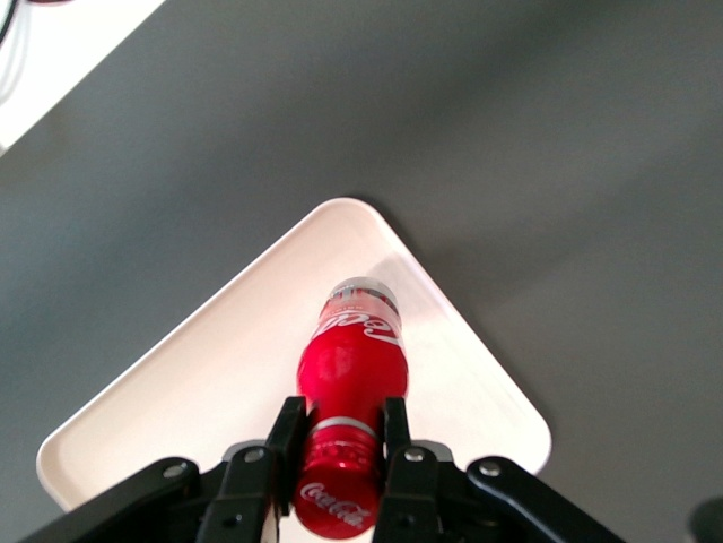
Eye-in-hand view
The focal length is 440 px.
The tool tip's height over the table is 0.184 m.
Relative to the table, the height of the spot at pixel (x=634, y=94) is 0.000 m.
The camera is 0.331 m above the table.
